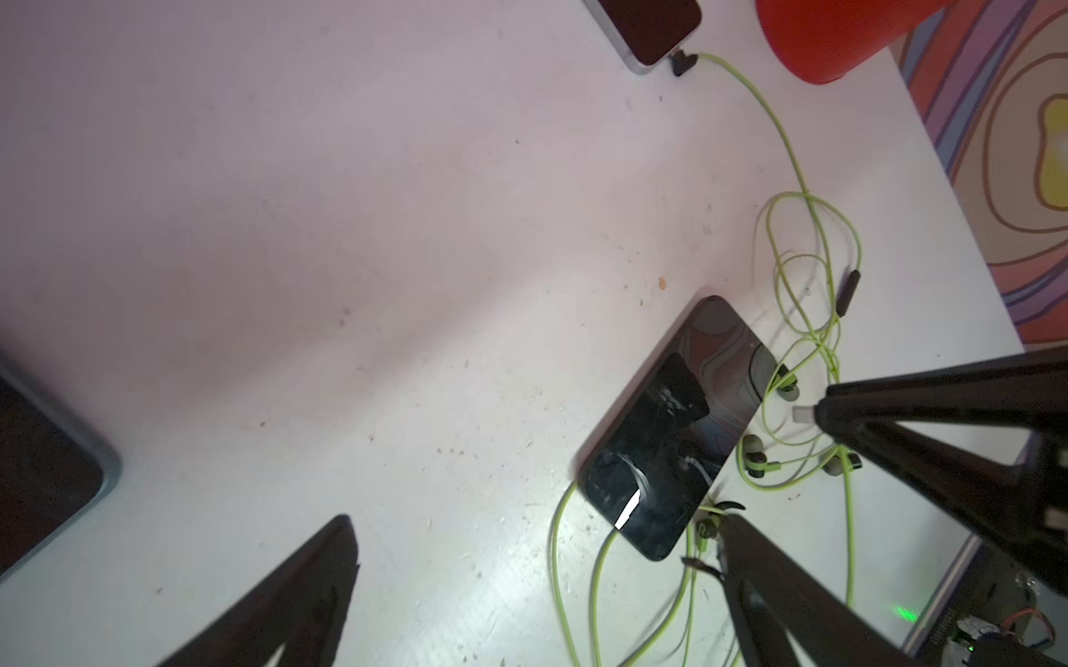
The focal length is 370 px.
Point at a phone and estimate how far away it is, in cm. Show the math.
Position in the image: (654, 464)
Opposite edges: (613, 526), (750, 329)
Size in the image = sqrt((750 - 613)^2 + (526 - 329)^2) = 240 px
Real size ≈ 15.1 cm
Depth = focal length * real size / size in the image = 370 * 15.1 / 240 = 23.3 cm
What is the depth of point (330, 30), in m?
0.189
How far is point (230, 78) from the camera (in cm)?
17.4
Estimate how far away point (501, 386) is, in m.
0.203
